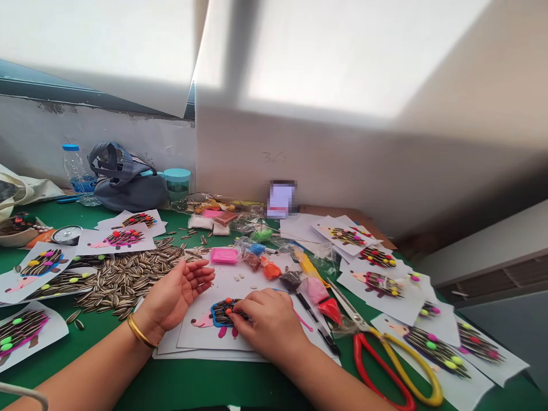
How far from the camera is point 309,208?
69.8cm

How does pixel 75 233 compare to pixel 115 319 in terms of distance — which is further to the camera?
pixel 75 233

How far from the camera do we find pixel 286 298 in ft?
1.081

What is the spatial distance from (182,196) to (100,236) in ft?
0.795

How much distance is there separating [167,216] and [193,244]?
0.459ft

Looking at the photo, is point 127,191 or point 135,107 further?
point 127,191

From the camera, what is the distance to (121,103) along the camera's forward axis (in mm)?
357

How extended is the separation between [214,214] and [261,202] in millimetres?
199

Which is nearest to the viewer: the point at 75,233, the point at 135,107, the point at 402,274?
the point at 75,233

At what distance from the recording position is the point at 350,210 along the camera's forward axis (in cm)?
74.4

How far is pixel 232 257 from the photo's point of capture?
417 millimetres

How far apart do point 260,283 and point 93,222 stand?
491 millimetres

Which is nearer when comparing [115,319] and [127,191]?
[115,319]

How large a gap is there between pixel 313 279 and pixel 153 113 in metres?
0.620

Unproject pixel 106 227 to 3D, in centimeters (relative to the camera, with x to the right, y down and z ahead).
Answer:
(-42.4, 7.6, 37.9)

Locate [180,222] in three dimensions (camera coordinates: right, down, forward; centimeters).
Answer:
(-26.9, 6.5, 47.8)

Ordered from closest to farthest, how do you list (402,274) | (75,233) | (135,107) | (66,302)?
(66,302), (75,233), (135,107), (402,274)

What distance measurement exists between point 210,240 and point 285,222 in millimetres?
249

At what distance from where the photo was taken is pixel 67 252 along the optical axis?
30.7 centimetres

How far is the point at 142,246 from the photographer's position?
38.0 cm

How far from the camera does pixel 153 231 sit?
1.365 ft

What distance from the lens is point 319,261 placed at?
0.504 m

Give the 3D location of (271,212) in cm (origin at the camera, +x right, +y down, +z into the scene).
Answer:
(-1.1, 3.6, 66.0)
